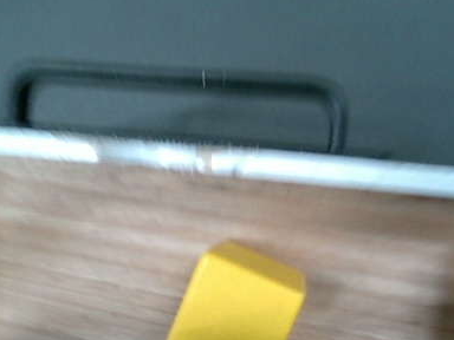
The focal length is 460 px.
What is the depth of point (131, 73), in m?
0.22
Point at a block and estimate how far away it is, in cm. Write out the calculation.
Pixel: (242, 300)
Edge pixels: (187, 290), (288, 334)
Size in the image = sqrt((288 - 187)^2 + (334 - 290)^2) = 110 px
True size ≈ 4.8 cm
Distance = focal length * true size / size in the image = 460 * 4.8 / 110 = 20.1 cm
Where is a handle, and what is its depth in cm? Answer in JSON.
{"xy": [33, 76], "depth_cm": 21.6}
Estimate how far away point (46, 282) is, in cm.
25.8
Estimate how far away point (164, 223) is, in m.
0.24
